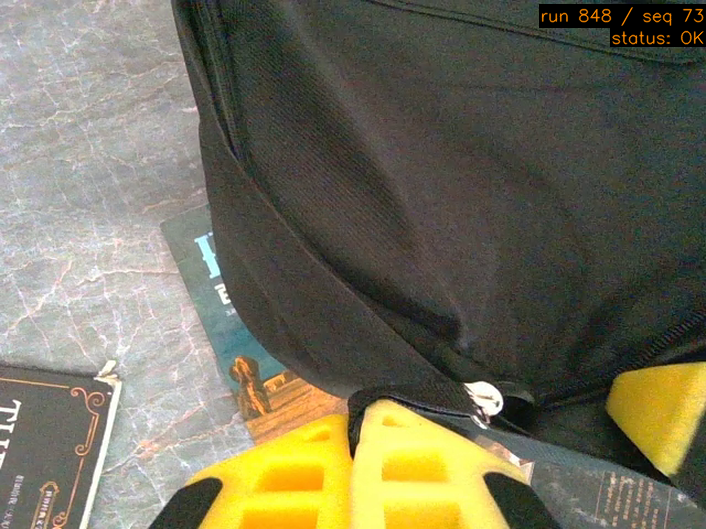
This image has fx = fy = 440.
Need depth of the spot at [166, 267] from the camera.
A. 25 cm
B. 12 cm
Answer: A
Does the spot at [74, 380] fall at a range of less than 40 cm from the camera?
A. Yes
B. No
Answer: A
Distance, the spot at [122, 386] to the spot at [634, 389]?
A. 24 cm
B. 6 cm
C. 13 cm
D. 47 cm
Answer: A
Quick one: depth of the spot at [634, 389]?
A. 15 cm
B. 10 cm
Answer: A
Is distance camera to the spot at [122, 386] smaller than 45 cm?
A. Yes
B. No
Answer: A
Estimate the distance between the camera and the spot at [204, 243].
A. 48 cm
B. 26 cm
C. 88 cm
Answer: B
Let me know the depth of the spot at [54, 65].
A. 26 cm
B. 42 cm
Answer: A
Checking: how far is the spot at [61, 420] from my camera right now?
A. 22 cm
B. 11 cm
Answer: A
